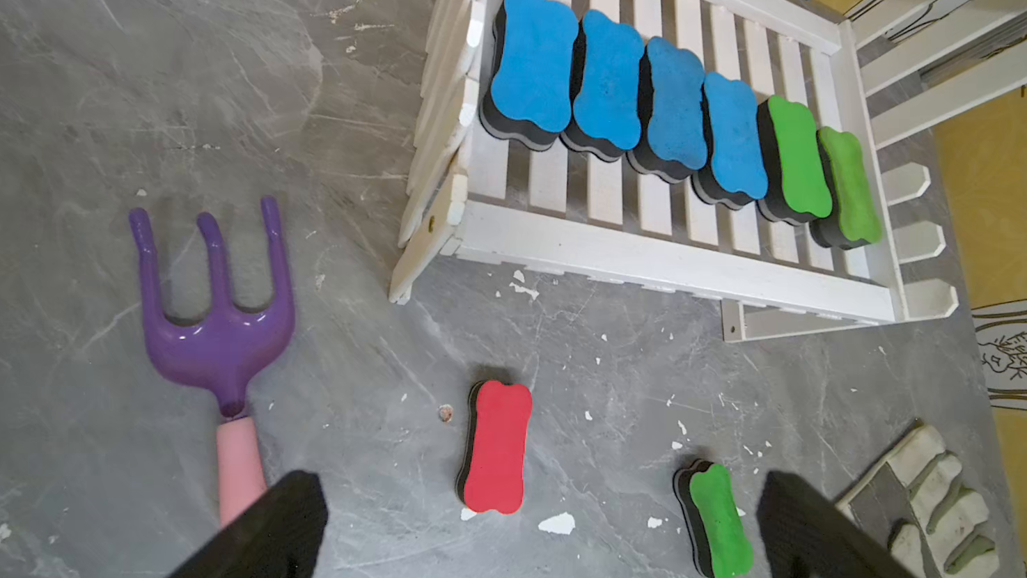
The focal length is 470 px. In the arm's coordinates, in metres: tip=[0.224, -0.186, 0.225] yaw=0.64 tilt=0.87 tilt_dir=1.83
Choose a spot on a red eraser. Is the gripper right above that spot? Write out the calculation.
Red eraser: pixel (497, 447)
Spot straight below the gripper: (392, 433)
Gap right in the picture ≈ 0.061 m
Gap up in the picture ≈ -0.009 m
Picture right, in the arm's axes = (cos(yaw), sin(yaw)) = (cos(0.64), sin(0.64)) = (0.802, 0.597)
Picture up, in the arm's axes = (-sin(yaw), cos(yaw)) = (-0.597, 0.802)
Move = gap right × picture right + gap up × picture up = 0.061 × (0.802, 0.597) + (-0.009) × (-0.597, 0.802) = (0.054, 0.029) m
Target = tip + move = (0.224, -0.186) + (0.054, 0.029) = (0.278, -0.157) m
Length of the move = √(0.054² + 0.029²) = 0.061 m
Lined up (within 0.02 m)? 0.061 ≥ 0.02, so no
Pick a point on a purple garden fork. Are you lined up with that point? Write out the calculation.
Purple garden fork: pixel (218, 305)
Spot straight below the gripper: (392, 433)
Gap right in the picture ≈ -0.103 m
Gap up in the picture ≈ 0.066 m
Picture right, in the arm's axes = (cos(yaw), sin(yaw)) = (cos(0.64), sin(0.64)) = (0.802, 0.597)
Picture up, in the arm's axes = (-sin(yaw), cos(yaw)) = (-0.597, 0.802)
Move = gap right × picture right + gap up × picture up = -0.103 × (0.802, 0.597) + 0.066 × (-0.597, 0.802) = (-0.122, -0.009) m
Target = tip + move = (0.224, -0.186) + (-0.122, -0.009) = (0.102, -0.195) m
Length of the move = √((-0.122)² + (-0.009)²) = 0.122 m
Lined up (within 0.02 m)? 0.122 ≥ 0.02, so no
